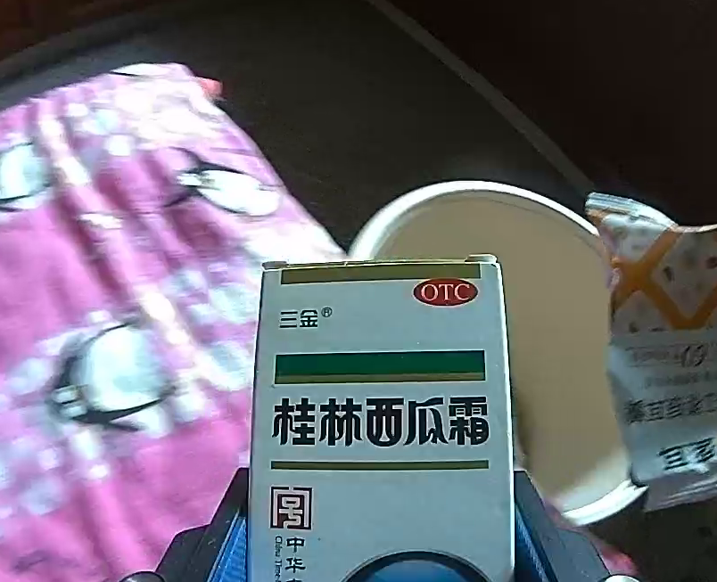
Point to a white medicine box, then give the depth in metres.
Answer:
[385, 485], 0.095 metres

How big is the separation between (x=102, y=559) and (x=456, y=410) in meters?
0.151

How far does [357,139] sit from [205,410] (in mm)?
956

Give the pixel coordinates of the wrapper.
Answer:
[693, 342]

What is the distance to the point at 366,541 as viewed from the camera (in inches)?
3.59

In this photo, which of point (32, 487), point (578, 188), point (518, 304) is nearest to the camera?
point (32, 487)

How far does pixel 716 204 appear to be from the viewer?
33.40 inches

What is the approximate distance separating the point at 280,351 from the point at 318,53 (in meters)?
1.265

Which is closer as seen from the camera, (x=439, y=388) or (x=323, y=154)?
(x=439, y=388)

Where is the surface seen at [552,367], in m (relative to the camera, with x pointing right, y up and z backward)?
(0.191, -0.073, -0.516)

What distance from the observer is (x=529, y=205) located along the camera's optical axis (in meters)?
0.429

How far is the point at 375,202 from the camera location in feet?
3.306

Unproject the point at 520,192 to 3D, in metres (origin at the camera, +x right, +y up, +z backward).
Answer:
(0.129, 0.081, -0.426)

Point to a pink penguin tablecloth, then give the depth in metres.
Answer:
(33, 324), 0.211 metres

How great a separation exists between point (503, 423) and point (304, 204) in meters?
0.909

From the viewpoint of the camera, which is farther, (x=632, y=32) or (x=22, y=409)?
(x=632, y=32)

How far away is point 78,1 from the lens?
988mm

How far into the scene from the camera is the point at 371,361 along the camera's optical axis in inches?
4.13

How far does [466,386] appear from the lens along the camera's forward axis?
0.325ft

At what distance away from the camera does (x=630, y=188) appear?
100.1cm
